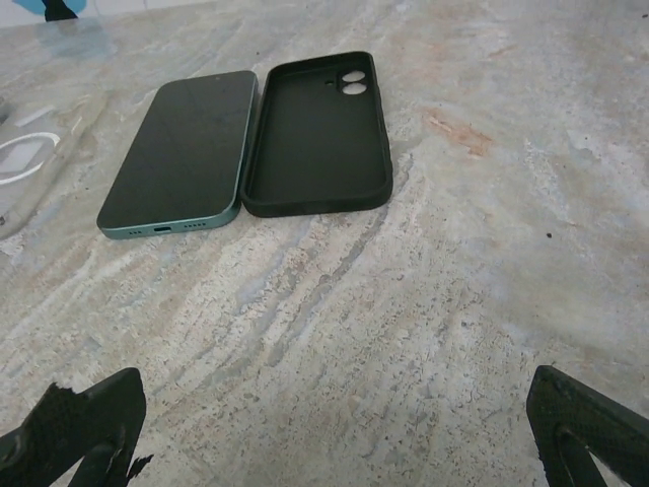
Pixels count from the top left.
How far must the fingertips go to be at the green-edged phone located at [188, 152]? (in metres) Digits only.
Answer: 0.172
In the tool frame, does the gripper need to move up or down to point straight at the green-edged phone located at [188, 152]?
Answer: up
